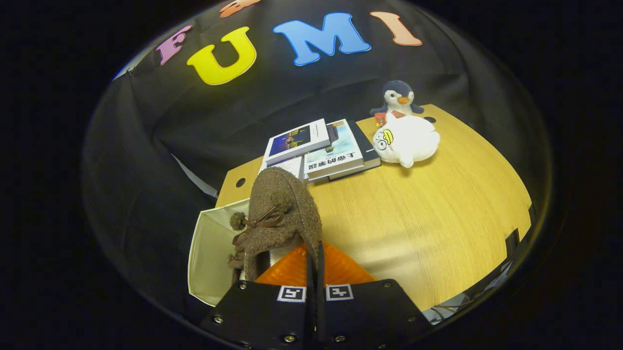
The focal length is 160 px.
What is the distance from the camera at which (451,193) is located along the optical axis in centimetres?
28.7

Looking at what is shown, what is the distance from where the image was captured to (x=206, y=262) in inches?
10.43

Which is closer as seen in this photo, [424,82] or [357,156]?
[357,156]

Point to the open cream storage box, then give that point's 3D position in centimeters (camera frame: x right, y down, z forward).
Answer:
(209,248), at (-25.5, 20.6, 29.9)

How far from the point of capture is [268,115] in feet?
2.231

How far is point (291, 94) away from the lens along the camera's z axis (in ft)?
2.030

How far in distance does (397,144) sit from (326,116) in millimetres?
436

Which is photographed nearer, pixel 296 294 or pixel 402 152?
pixel 296 294

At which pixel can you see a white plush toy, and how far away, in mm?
[407, 141], 351 mm

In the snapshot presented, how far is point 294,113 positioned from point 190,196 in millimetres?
815

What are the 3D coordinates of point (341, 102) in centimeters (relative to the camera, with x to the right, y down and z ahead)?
(13.6, -38.4, 65.7)

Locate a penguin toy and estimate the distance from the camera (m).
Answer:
[397, 98], 0.379 m

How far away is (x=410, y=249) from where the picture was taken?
256mm

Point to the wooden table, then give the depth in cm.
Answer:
(429, 219), 28.0 cm

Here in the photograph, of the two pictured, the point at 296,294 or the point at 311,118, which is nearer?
the point at 296,294

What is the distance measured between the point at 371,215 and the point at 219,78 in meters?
0.832

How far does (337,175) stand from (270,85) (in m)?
0.527

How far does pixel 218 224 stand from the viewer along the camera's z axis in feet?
1.200

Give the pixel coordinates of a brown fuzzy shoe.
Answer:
[282, 219]

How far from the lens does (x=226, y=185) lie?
70.0 cm

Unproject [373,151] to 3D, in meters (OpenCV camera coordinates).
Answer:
(0.179, -0.079, 0.437)

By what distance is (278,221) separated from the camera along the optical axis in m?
0.143
